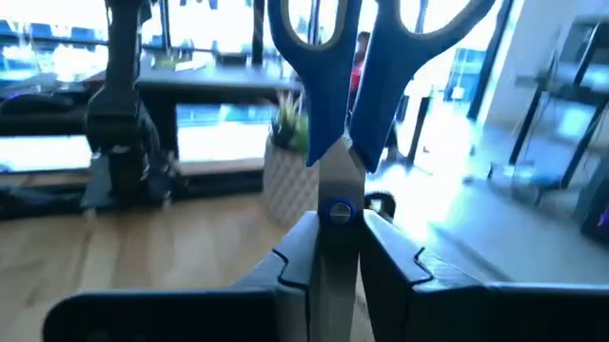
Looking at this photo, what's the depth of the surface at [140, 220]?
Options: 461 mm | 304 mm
461 mm
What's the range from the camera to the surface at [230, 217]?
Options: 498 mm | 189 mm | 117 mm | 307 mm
498 mm
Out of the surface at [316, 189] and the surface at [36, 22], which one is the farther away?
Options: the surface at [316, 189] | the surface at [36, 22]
the surface at [36, 22]
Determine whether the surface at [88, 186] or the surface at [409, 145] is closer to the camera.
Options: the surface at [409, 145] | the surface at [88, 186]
the surface at [88, 186]
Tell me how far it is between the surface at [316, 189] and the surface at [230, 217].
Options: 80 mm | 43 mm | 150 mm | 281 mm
150 mm
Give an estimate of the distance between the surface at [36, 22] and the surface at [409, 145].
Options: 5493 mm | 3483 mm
3483 mm
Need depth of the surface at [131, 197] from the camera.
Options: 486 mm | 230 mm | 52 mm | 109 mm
486 mm
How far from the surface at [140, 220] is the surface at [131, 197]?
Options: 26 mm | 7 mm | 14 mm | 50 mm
50 mm
